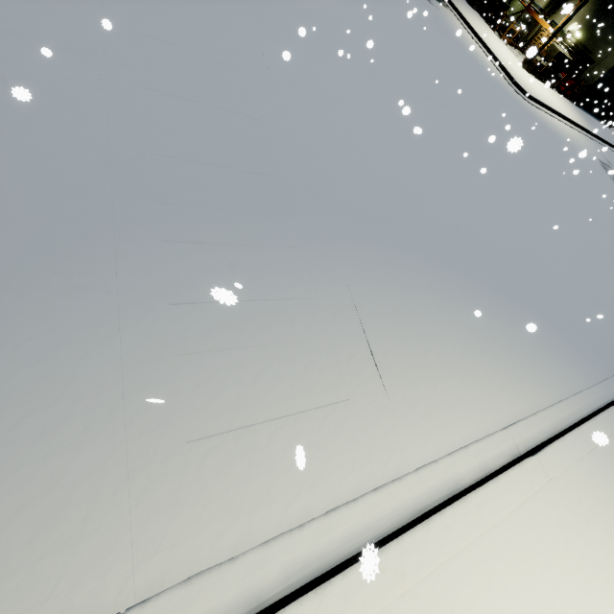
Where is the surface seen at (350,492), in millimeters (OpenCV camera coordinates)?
(460, 1956, 3234)

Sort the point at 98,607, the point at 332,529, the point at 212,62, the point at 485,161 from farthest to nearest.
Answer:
the point at 485,161 → the point at 212,62 → the point at 332,529 → the point at 98,607

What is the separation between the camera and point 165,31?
544cm

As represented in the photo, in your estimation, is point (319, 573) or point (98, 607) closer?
point (98, 607)

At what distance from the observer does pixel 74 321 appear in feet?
9.23

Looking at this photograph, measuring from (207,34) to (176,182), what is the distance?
13.9 ft

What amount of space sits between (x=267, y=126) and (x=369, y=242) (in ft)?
9.16

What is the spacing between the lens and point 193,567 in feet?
7.93

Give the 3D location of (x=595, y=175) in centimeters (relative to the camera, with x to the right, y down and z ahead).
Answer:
(1624, -743, 1730)

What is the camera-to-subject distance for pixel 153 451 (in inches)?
104

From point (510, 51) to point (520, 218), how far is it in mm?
25325

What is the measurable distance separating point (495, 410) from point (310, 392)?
3.24 metres

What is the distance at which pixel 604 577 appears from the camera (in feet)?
12.8

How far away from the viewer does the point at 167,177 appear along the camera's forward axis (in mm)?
4004

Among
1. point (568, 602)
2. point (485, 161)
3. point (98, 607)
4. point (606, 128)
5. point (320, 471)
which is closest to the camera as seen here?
point (98, 607)

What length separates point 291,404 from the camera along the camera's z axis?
11.0 ft

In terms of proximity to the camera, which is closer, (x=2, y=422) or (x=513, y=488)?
(x=2, y=422)

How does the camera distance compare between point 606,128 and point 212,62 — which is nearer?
point 212,62

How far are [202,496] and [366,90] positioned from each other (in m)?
9.63

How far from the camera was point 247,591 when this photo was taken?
2438 mm

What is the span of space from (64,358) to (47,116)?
9.95ft

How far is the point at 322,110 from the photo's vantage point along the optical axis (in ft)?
22.0

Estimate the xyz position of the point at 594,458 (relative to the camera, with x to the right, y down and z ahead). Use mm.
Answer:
(4618, 2428, 4934)
